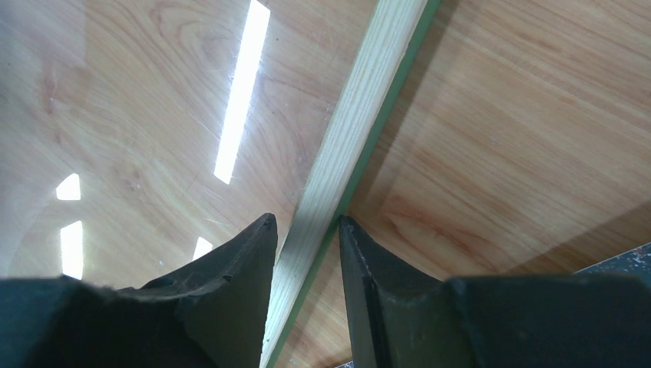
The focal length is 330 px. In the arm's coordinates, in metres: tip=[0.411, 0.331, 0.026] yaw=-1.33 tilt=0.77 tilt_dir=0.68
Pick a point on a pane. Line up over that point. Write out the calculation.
Pane: at (170, 96)
Spot straight below the gripper: (309, 221)
Error right in the picture ≈ -0.084 m
Error up in the picture ≈ 0.059 m
Picture right, in the arm's axes = (cos(yaw), sin(yaw)) = (cos(-1.33), sin(-1.33)) = (0.238, -0.971)
Picture up, in the arm's axes = (-sin(yaw), cos(yaw)) = (0.971, 0.238)
Move = error right · picture right + error up · picture up = -0.084 · (0.238, -0.971) + 0.059 · (0.971, 0.238) = (0.037, 0.096) m
New position = tip + move = (0.411, 0.331) + (0.037, 0.096) = (0.448, 0.427) m
Length of the move = √(0.037² + 0.096²) = 0.103 m
Lined up before the move (within 0.02 m)? 0.103 ≥ 0.02, so no
